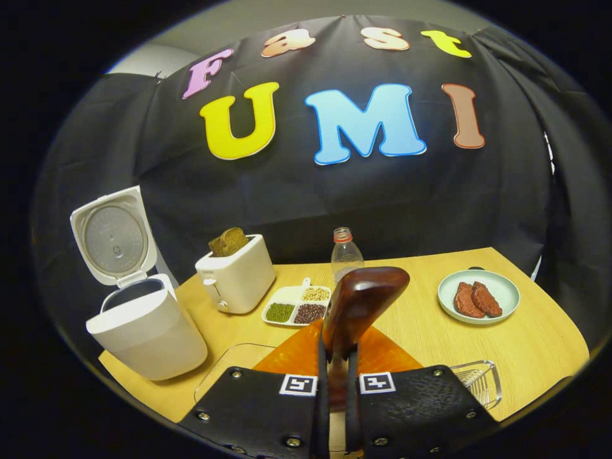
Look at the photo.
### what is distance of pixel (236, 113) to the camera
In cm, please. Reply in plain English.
Looks like 61.4 centimetres.

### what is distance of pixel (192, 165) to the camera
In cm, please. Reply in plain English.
Looks like 71.2 centimetres.

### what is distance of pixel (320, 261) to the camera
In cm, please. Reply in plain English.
Looks like 71.7 centimetres.

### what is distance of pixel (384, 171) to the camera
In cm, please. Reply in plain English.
Looks like 56.6 centimetres.

